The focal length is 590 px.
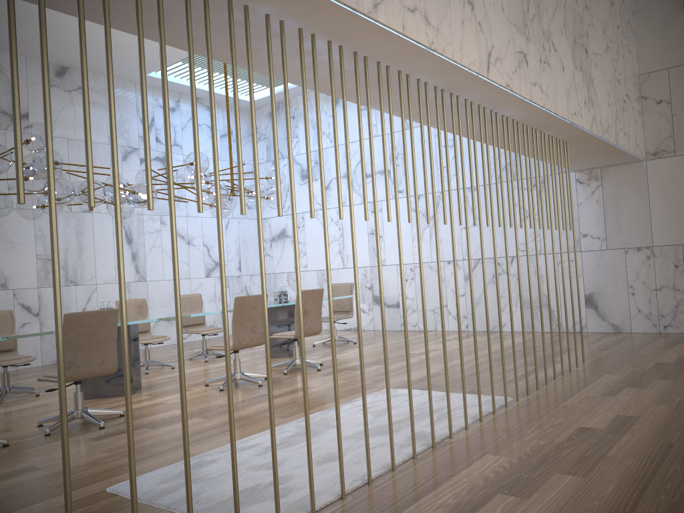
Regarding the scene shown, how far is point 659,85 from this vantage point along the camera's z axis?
8.45m

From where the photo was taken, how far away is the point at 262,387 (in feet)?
20.9

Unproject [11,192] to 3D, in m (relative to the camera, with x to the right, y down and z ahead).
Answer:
(-5.18, -1.01, 9.27)

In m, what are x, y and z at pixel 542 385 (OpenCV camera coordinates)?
(1.87, 1.20, 5.55)

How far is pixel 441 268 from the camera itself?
10.6 metres

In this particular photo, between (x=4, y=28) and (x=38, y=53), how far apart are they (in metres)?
0.96

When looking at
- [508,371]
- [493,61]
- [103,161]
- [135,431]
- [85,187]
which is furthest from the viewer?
[103,161]

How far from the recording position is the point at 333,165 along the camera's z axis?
12.1m

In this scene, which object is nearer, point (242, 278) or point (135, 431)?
point (135, 431)

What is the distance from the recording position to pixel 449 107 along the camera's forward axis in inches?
197

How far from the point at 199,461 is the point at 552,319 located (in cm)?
710

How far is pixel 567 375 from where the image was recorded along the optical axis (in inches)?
233

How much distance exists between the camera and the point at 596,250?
9.04m

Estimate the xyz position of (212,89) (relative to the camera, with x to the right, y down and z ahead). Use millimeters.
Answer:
(-559, -724, 2563)

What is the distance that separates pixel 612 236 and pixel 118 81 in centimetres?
891

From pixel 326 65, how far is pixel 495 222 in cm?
681

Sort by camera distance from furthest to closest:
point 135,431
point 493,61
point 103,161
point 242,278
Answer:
point 242,278 > point 103,161 > point 135,431 > point 493,61

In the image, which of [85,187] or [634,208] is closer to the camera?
[85,187]

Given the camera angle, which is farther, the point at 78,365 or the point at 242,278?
the point at 242,278

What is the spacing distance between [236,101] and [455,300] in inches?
328

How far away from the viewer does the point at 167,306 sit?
1140 cm

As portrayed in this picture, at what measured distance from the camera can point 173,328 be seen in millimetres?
11470

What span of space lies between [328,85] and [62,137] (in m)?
7.47
